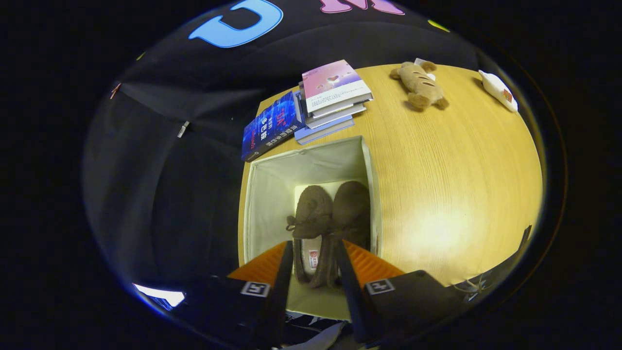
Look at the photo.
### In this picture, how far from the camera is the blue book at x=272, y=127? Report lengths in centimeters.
44.0cm

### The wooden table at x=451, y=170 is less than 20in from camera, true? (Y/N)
Y

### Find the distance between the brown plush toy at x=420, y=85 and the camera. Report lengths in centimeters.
26.5cm

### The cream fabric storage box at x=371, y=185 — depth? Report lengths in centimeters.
16.7cm

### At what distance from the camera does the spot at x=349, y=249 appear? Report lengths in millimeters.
122mm

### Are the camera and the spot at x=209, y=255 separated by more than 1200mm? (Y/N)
N

